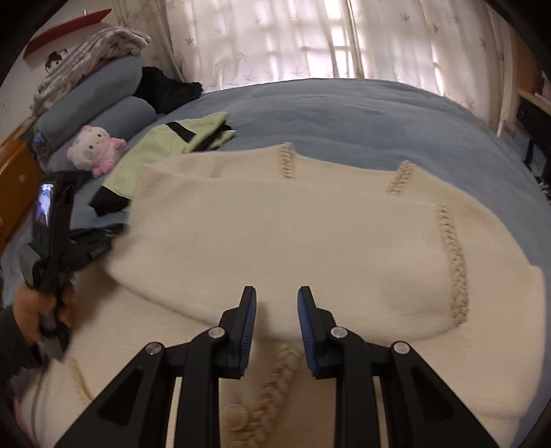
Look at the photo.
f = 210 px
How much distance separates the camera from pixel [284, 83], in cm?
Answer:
79.5 centimeters
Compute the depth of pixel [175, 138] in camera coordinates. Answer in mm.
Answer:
422 millimeters
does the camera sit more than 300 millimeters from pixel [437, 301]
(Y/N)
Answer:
N
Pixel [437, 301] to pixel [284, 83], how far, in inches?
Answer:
40.3 inches
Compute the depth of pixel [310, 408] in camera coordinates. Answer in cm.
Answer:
10.4 centimeters
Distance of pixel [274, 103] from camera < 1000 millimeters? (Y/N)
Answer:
Y
